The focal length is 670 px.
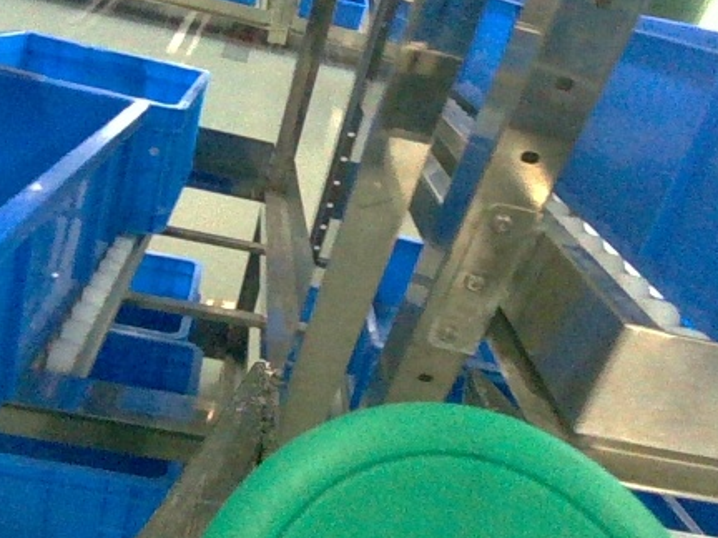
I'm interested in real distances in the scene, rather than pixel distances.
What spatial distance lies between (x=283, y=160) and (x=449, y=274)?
2.325 ft

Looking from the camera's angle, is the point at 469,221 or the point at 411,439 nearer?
the point at 411,439

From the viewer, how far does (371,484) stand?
2.99 inches

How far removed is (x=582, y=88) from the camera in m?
0.414

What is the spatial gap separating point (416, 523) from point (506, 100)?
391 mm

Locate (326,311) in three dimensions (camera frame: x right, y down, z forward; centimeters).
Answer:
(-2.3, 2.9, 46.9)

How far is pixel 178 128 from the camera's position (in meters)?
0.760

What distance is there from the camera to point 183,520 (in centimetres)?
7.0

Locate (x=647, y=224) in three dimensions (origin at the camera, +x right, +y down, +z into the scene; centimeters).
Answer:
(21.2, -3.3, 51.0)

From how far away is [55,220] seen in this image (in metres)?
0.458

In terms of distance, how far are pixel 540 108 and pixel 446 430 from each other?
365 millimetres

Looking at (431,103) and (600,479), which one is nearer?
(600,479)

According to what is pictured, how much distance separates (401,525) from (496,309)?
482mm

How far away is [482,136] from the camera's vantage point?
0.455 m

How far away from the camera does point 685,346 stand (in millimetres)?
373

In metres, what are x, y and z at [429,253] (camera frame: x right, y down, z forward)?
(0.051, -0.012, 0.497)

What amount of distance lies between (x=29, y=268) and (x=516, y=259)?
33.5 centimetres

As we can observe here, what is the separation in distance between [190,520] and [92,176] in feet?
1.761

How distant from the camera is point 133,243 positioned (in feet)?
2.683

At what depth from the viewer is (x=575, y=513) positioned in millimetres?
73

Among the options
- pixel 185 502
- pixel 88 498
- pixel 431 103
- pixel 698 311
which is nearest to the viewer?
pixel 185 502

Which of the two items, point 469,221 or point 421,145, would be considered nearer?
point 421,145

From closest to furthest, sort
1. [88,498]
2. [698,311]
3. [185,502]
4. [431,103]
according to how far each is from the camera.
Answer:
[185,502]
[431,103]
[698,311]
[88,498]
